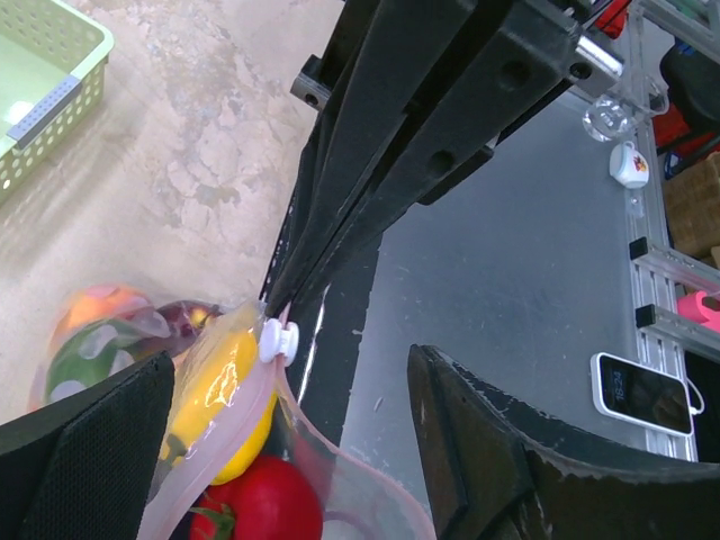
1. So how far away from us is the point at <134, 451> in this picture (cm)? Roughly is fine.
About 10 centimetres from the camera.
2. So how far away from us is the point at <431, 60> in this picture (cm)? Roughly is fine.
About 13 centimetres from the camera.
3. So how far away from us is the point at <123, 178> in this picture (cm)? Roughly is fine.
About 47 centimetres from the camera.
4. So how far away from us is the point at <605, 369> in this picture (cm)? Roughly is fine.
About 62 centimetres from the camera.
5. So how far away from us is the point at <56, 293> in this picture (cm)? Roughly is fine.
About 40 centimetres from the camera.
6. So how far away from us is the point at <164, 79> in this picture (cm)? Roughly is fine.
About 53 centimetres from the camera.
